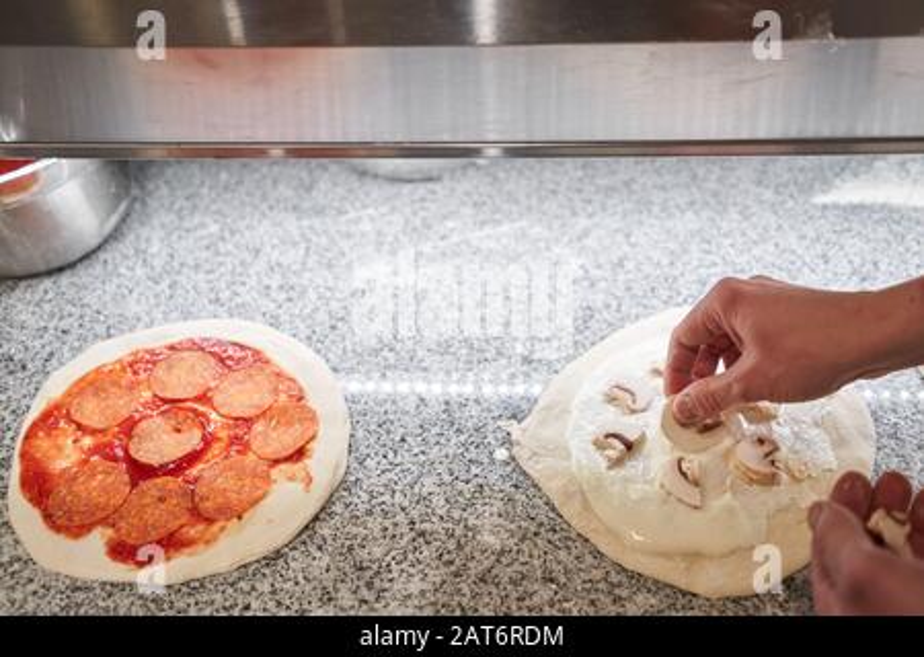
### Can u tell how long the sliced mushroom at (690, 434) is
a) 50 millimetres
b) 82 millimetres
a

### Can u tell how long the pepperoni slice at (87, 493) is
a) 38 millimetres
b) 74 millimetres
b

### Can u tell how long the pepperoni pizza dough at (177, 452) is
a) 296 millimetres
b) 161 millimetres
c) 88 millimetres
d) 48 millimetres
a

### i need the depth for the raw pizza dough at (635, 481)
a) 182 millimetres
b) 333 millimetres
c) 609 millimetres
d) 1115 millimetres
d

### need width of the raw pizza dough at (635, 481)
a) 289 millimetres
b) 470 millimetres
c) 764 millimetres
a

